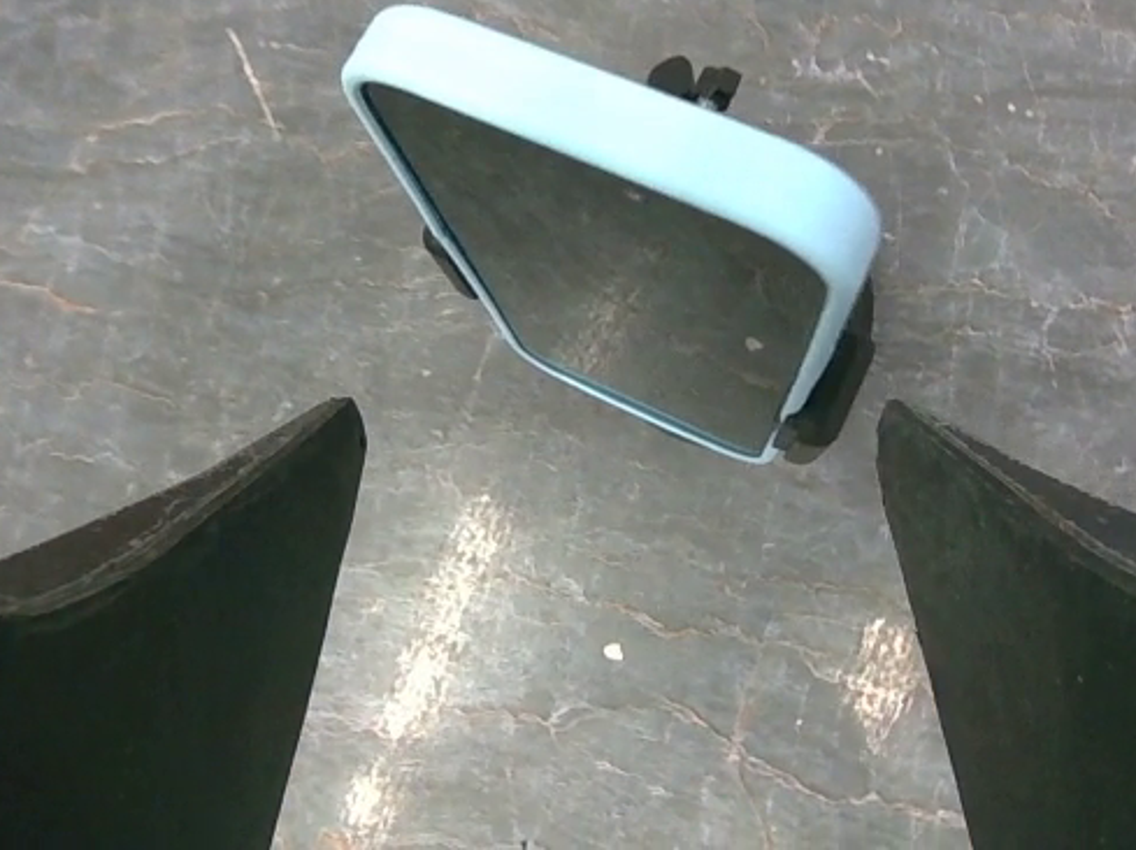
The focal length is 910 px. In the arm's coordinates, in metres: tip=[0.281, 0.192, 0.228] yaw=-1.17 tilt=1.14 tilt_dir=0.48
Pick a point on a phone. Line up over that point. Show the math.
Phone: pixel (614, 258)
Spot straight below the gripper: (726, 493)
Gap right in the image ≈ 0.003 m
Gap up in the image ≈ 0.023 m
Image right, in the arm's axes = (cos(yaw), sin(yaw)) = (cos(-1.17), sin(-1.17)) = (0.390, -0.921)
Image up, in the arm's axes = (-sin(yaw), cos(yaw)) = (0.921, 0.390)
Move = gap right × image right + gap up × image up = 0.003 × (0.390, -0.921) + 0.023 × (0.921, 0.390) = (0.022, 0.006) m
Goal = tip + move = (0.281, 0.192) + (0.022, 0.006) = (0.303, 0.198) m
Distance to move = √(0.022² + 0.006²) = 0.023 m
Lined up before moving (within 0.02 m)? 0.023 ≥ 0.02, so no
